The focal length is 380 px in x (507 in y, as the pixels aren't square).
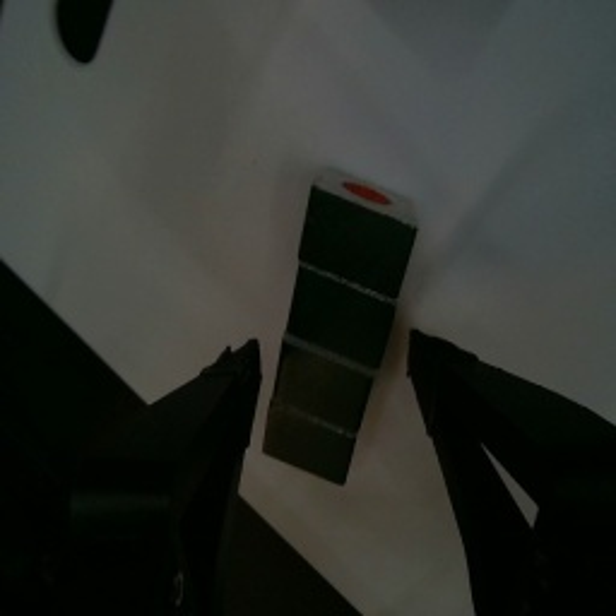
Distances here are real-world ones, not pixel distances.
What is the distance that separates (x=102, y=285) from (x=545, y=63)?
0.590ft

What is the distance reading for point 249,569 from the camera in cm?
20.6

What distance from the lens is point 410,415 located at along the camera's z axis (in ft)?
0.53

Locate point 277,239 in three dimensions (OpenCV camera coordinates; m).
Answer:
(-0.013, -0.020, 0.147)

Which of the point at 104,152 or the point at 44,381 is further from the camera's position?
the point at 44,381

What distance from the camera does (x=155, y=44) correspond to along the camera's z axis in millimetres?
133

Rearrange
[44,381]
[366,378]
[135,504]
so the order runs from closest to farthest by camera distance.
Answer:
[135,504] < [366,378] < [44,381]

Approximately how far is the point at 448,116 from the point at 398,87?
0.061 feet

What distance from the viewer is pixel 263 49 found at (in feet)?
0.42

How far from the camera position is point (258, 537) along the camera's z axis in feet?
0.65

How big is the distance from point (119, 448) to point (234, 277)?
84 millimetres

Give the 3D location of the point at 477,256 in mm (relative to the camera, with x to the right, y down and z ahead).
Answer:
(61, -14, 138)

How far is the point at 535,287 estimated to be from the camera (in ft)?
0.45

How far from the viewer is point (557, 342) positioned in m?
0.14

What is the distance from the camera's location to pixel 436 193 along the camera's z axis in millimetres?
134

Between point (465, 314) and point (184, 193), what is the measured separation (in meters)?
0.12

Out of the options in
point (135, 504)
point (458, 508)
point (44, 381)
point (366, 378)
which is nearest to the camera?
point (135, 504)

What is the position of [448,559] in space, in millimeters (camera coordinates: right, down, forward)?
(67, 91, 182)

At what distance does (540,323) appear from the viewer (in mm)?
142

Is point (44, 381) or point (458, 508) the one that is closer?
point (458, 508)

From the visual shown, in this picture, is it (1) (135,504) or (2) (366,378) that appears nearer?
(1) (135,504)

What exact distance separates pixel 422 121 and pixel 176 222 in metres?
0.10

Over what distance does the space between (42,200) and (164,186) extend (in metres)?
0.06
